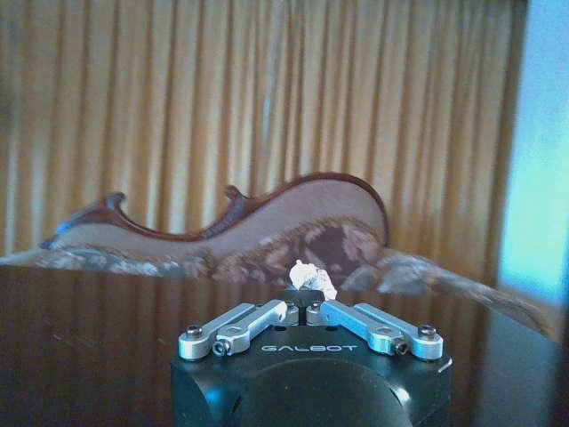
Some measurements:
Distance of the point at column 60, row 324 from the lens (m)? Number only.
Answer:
0.35
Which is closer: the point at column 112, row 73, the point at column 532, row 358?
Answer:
point at column 532, row 358
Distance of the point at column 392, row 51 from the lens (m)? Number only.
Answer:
2.26
